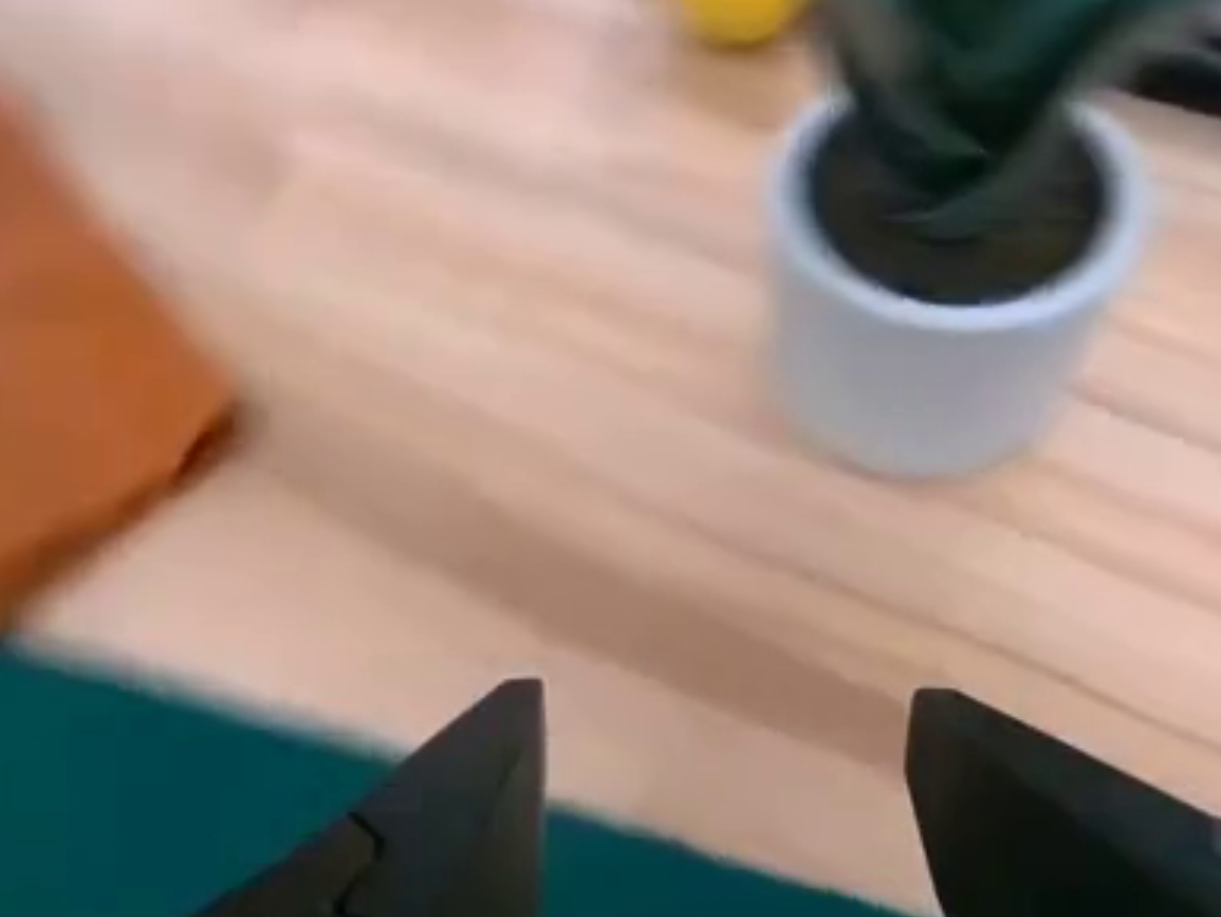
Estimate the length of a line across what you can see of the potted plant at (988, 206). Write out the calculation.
Actual size ~ 9.4 cm
Opposite edges: (781, 153), (1140, 246)
Apparent size = sqrt((1140 - 781)**2 + (246 - 153)**2) = 371 px
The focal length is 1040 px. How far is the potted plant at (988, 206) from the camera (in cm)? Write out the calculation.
Depth = focal length * actual size / apparent size = 1040 * 9.4 / 371 = 26.4 cm
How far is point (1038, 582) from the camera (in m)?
0.298
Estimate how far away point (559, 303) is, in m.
0.359
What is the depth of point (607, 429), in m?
0.335
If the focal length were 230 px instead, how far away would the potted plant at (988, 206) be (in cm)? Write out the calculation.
Depth = focal length * actual size / apparent size = 230 * 9.4 / 371 = 5.8 cm
